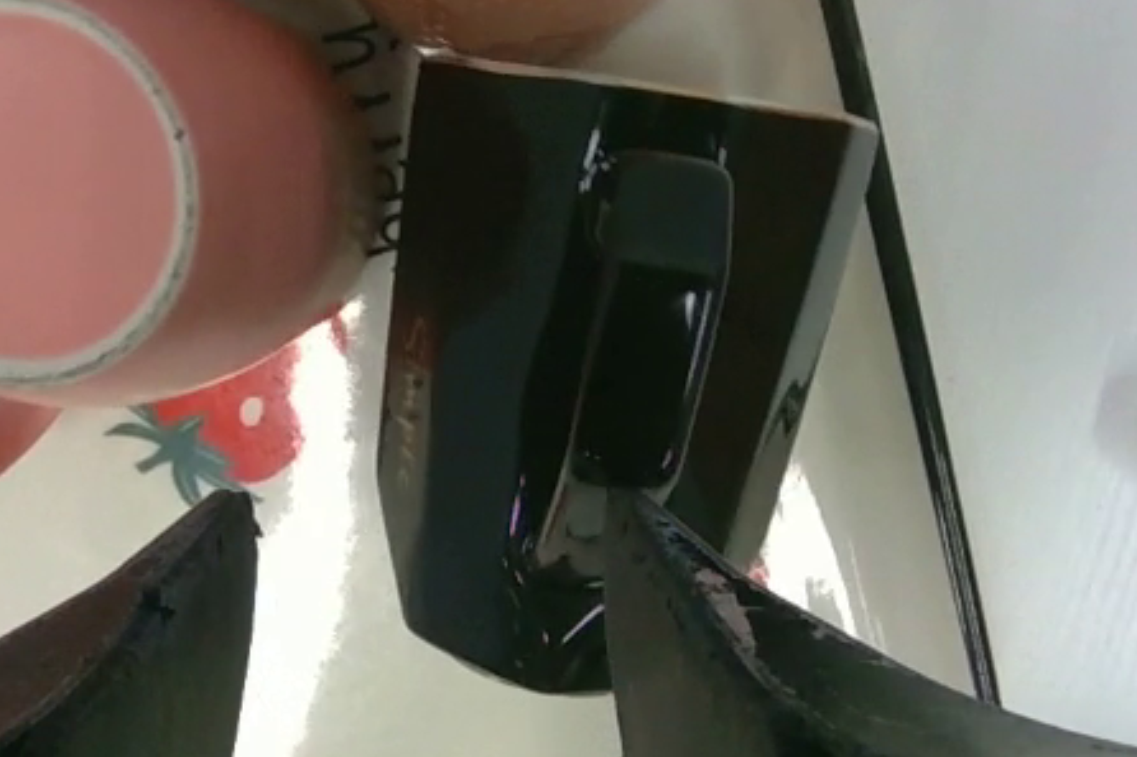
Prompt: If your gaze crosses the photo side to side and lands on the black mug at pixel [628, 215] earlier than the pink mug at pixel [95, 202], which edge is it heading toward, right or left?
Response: Left.

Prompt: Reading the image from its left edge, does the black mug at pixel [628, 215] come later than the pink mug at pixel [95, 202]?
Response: Yes.

